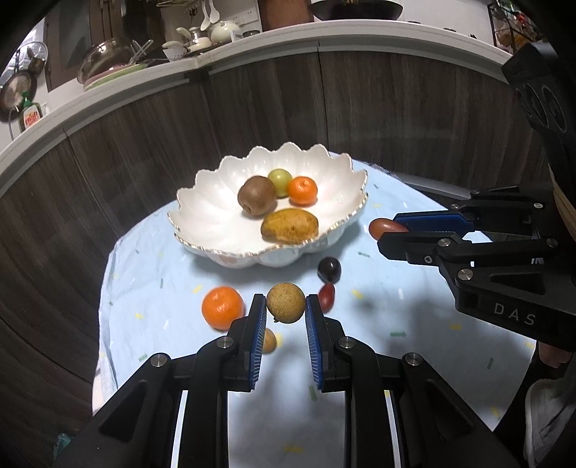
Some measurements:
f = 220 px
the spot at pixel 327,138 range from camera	0.522 meters.
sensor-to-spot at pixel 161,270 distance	0.292 meters.
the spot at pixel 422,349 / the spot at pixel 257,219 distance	0.284 meters.
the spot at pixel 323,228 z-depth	0.302 meters.
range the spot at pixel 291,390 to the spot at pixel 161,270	0.245 meters.
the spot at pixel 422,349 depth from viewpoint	0.167 meters.
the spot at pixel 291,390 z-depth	0.166 meters.
